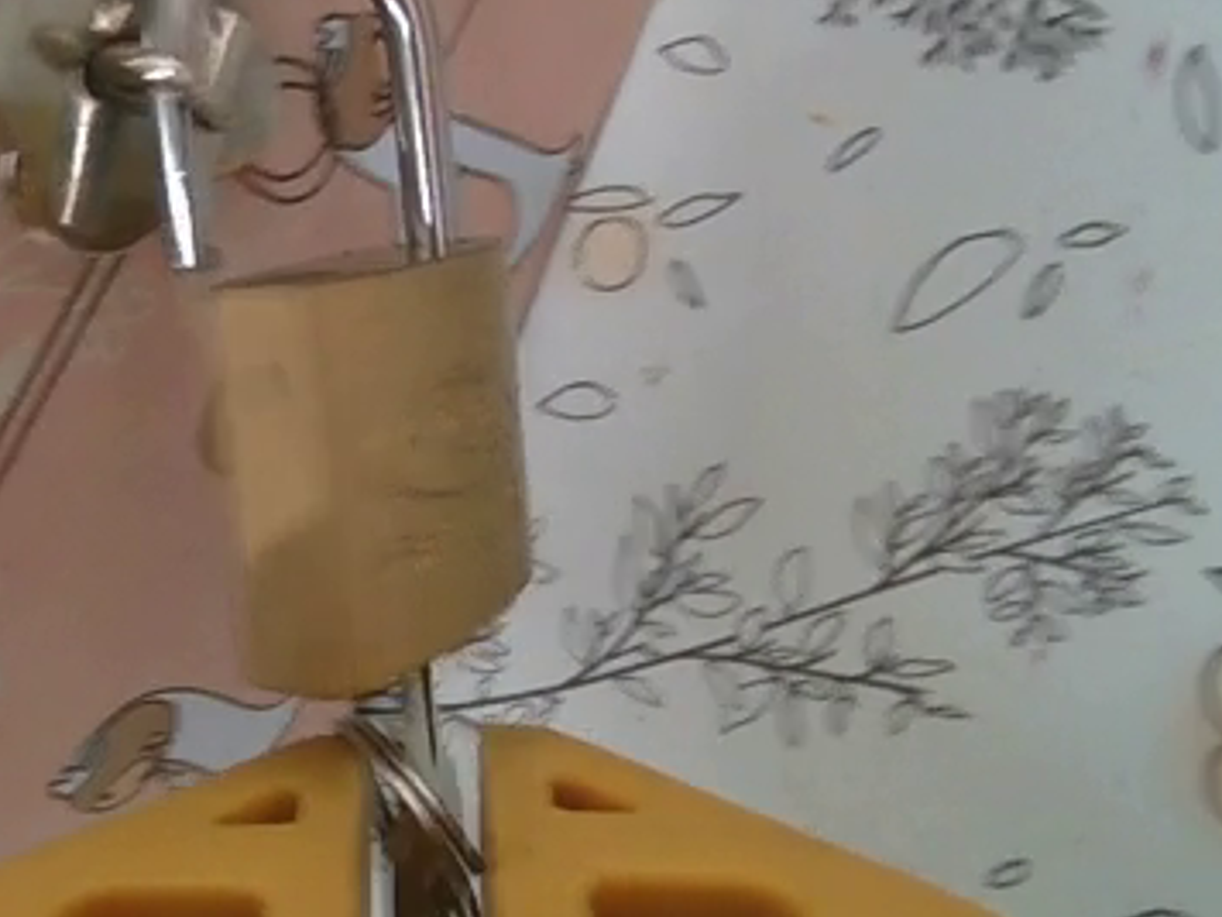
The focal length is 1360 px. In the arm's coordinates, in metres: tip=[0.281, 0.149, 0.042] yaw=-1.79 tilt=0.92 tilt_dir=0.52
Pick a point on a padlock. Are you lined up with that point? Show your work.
Padlock: pixel (365, 413)
Going straight down, the gripper lands at: (427, 809)
Error right in the image ≈ 0.009 m, ignoring height (the point only appears left of the landing spot because of the viewpoint)
Error up in the image ≈ 0.025 m
Image right, in the arm's axes = (cos(yaw), sin(yaw)) = (cos(-1.79), sin(-1.79)) = (-0.217, -0.976)
Image up, in the arm's axes = (-sin(yaw), cos(yaw)) = (0.976, -0.217)
Move = error right × image right + error up × image up = 0.009 × (-0.217, -0.976) + 0.025 × (0.976, -0.217) = (0.022, -0.014) m
New position = tip + move = (0.281, 0.149) + (0.022, -0.014) = (0.303, 0.135) m
Distance to move = √(0.022² + (-0.014)²) = 0.026 m
Lined up (within 0.02 m)? 0.026 ≥ 0.02, so no
